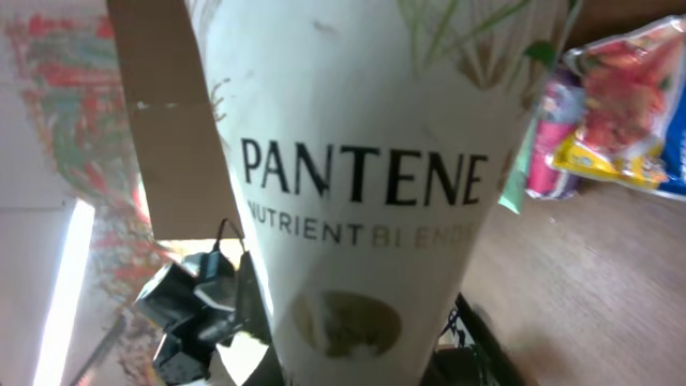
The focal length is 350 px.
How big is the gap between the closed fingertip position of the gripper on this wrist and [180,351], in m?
0.424

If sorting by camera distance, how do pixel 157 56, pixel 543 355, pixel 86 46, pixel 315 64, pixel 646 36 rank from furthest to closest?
pixel 86 46 → pixel 157 56 → pixel 543 355 → pixel 646 36 → pixel 315 64

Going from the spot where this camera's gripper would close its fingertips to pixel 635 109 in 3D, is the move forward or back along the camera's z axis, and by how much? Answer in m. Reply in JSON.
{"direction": "forward", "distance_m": 0.187}

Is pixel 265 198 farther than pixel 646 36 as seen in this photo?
No

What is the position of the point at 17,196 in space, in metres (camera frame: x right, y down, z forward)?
(-2.147, 0.032, 2.297)

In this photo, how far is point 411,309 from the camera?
0.066m

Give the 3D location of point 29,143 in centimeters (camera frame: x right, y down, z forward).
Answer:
(-197.6, -31.1, 219.3)

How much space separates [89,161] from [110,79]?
1.862 feet

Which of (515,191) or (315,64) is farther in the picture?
(515,191)

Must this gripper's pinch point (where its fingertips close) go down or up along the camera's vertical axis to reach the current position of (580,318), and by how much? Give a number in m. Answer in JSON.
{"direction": "down", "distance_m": 0.105}

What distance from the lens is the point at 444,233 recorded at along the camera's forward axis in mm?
62

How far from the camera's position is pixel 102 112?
2178 mm

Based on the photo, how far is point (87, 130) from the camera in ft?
7.229

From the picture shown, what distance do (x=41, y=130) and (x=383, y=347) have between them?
2.860 m

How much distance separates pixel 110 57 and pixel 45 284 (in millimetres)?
1422

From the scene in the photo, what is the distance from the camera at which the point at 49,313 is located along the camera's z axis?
80.12 inches

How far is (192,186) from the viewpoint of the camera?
1.005 meters

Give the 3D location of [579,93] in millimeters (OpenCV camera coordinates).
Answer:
(217, -89, 312)

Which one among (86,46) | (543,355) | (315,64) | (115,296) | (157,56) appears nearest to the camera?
(315,64)

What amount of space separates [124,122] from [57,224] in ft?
2.517

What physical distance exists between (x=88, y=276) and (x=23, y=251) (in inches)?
24.93

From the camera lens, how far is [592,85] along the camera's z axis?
0.305m

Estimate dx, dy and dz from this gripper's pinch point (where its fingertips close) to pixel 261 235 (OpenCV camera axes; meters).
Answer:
(-0.014, -0.027, -0.030)

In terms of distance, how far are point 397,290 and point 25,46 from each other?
9.192ft

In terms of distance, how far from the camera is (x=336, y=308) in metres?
0.064

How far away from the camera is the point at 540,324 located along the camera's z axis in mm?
447

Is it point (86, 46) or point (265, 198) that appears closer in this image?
point (265, 198)
